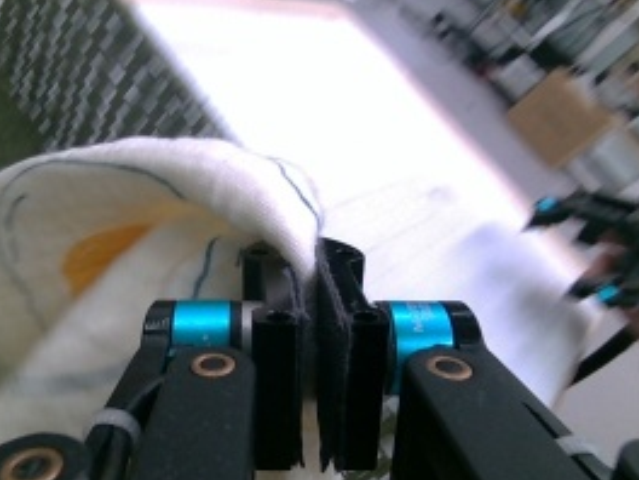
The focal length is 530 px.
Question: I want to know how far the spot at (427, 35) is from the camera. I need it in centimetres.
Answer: 344 cm

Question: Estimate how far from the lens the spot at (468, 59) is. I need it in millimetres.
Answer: 3585 mm

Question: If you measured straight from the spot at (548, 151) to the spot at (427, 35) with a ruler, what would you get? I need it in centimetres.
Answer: 103 cm

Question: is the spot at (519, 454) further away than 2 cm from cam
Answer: Yep

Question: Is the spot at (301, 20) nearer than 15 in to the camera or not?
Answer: Nope

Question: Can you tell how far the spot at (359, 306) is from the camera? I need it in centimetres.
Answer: 8 cm

